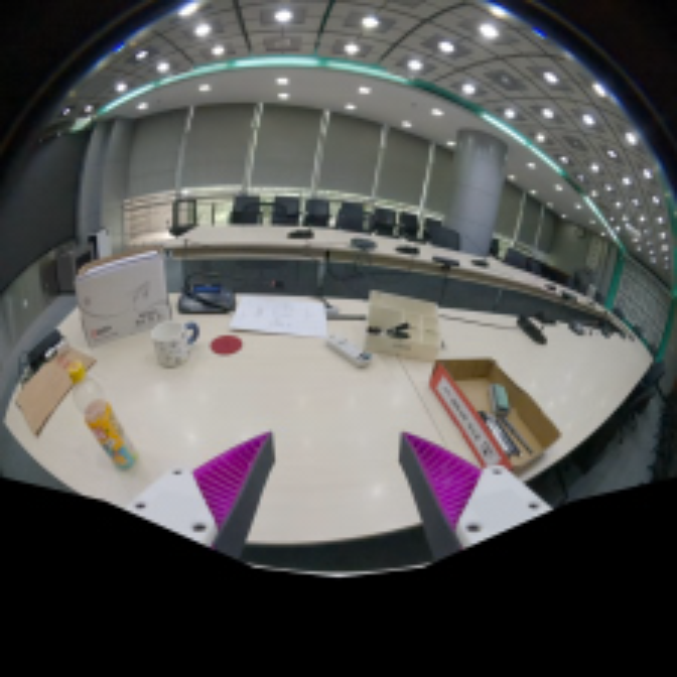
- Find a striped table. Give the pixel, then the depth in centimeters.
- No striped table in view, so I can't say.
- Work out how far the wide pale table near 333,409 is from the camera's viewpoint. Use centimeters. Round it.
- It's roughly 54cm from the lens.
- Where in the image do you see an open wooden tray, and how far from the camera (in centimeters)?
- 494,403, 58cm
